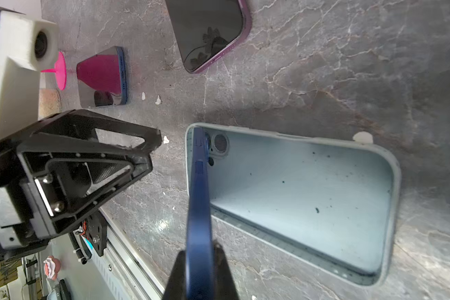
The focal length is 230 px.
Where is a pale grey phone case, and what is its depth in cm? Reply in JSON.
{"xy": [309, 193], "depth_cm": 14.9}
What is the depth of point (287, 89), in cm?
15.3
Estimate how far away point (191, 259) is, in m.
0.067
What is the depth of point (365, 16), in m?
0.120
